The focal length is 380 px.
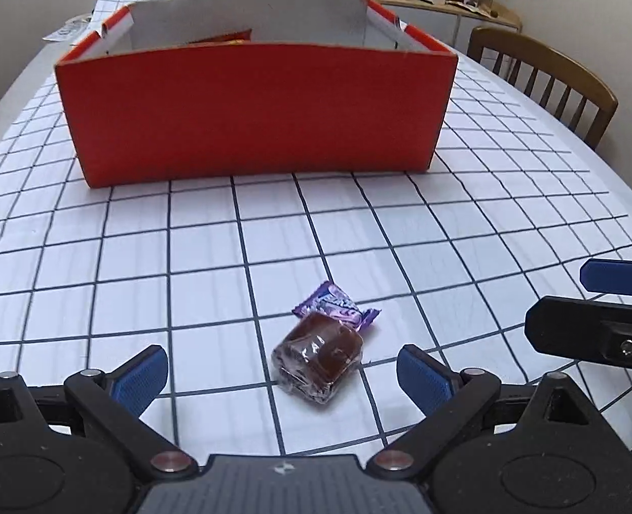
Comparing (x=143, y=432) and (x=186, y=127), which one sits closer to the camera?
(x=143, y=432)

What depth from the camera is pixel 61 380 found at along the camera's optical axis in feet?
0.521

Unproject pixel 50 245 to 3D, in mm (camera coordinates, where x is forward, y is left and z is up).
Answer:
(217, 183, 8)

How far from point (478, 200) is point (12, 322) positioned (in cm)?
35.4

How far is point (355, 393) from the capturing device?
0.179 metres

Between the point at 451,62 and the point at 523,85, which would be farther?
the point at 523,85

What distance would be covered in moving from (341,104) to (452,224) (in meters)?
0.118

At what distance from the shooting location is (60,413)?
0.078 m

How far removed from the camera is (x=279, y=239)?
24.3 cm

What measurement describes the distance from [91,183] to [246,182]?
12.4cm

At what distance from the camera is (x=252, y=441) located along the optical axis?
157 mm

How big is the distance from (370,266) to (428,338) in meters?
0.058

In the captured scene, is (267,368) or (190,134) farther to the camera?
(190,134)

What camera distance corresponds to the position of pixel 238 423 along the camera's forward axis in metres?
0.162

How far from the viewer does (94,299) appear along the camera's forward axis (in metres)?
0.196

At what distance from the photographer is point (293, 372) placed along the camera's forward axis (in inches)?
6.58

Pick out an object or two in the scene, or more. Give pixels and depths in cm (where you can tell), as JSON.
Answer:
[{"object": "desk", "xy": [465, 235], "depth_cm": 26.6}, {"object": "purple wrapped candy", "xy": [335, 309]}, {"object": "red box", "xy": [257, 108], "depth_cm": 23.8}, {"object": "brown wrapped candy", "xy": [319, 361], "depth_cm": 16.4}]

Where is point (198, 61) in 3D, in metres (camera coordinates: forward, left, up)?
(0.202, 0.069, 0.120)
